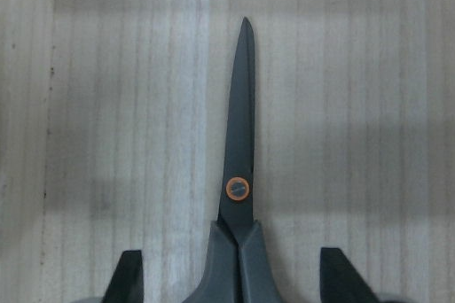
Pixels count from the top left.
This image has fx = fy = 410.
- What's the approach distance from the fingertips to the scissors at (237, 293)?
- 2.0 cm.
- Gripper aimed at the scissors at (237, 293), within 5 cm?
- Yes.
